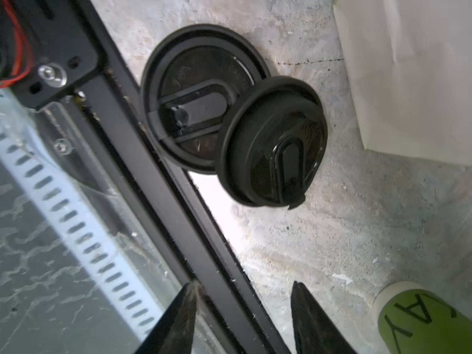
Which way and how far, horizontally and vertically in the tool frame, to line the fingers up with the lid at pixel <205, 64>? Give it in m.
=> left: 0.023 m / up: 0.090 m
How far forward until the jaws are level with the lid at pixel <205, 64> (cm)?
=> ~8.2 cm
